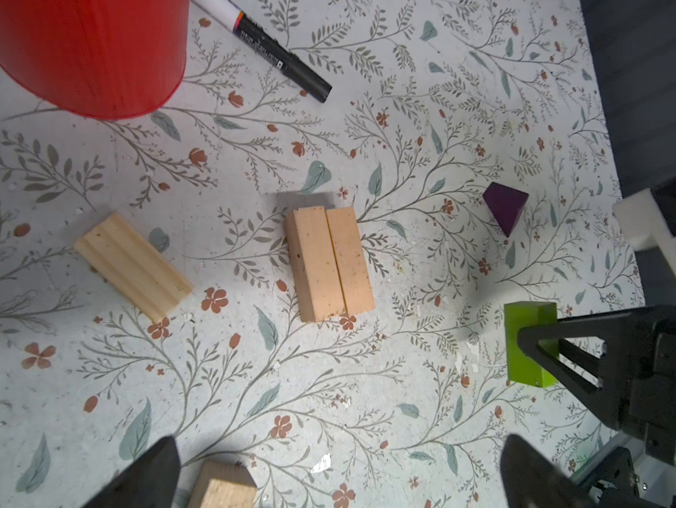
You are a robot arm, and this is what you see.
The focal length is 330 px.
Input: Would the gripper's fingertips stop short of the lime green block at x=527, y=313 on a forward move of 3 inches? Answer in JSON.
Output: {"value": true}
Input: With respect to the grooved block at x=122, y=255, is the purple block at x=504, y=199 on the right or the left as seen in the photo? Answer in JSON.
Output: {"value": "right"}
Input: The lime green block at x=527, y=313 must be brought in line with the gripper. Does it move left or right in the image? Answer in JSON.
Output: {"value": "left"}
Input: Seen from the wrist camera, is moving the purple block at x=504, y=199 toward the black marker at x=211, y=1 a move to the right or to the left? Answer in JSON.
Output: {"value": "left"}
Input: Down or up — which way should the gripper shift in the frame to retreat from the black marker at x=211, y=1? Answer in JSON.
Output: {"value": "down"}
